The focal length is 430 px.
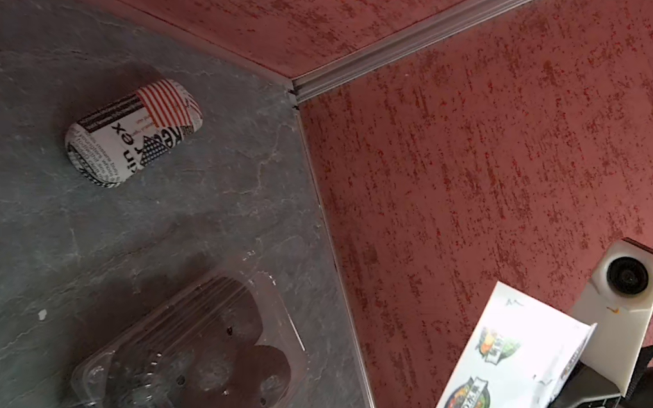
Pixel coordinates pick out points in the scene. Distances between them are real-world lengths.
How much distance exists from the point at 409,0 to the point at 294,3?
0.189 meters

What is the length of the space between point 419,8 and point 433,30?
5.8 cm

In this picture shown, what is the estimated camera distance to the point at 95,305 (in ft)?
1.366

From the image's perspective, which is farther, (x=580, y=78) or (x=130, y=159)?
(x=580, y=78)

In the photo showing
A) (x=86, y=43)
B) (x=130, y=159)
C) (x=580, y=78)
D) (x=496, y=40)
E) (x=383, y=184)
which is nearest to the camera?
(x=130, y=159)

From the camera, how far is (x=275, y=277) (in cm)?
63.5

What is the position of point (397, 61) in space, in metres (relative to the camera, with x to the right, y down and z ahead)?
(0.140, -0.254, 0.814)

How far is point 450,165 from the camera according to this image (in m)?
0.769

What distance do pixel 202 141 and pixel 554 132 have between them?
1.799ft

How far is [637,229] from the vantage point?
0.621 metres

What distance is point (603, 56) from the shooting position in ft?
2.102

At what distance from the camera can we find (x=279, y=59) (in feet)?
2.584

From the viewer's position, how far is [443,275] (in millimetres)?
780

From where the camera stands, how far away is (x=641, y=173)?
2.023 feet

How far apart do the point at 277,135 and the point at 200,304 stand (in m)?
0.382

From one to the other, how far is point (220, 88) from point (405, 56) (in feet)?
1.151

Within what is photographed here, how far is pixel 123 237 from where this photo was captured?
458 millimetres

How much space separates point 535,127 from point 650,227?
24.5 centimetres

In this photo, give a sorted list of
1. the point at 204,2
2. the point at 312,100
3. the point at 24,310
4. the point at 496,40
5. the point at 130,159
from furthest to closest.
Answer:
the point at 312,100 > the point at 496,40 > the point at 204,2 > the point at 130,159 > the point at 24,310

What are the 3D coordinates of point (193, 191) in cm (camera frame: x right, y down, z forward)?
(-14.7, -1.3, 54.9)

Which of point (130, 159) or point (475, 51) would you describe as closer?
point (130, 159)

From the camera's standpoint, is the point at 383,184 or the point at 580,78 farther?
the point at 383,184

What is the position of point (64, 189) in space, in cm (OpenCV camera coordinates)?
(-21.5, -1.1, 42.3)
